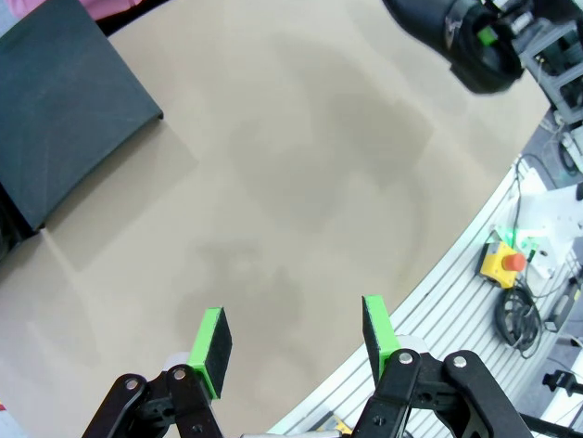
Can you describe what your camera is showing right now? My gripper's two green-padded fingers are over a mostly empty beige surface, with a dark, flat-sided object at the upper left, part of a black device at the top right, and a yellow box with a red button on a ribbed metal frame at the right.
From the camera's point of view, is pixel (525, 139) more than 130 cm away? no
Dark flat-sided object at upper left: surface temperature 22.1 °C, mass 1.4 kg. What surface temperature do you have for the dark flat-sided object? Its surface temperature is 22.1 °C.
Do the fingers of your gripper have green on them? Yes, they do.
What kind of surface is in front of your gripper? A plain beige tabletop
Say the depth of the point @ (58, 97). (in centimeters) ~31.5 cm
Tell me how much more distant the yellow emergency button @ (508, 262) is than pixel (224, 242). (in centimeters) ~15.7 cm
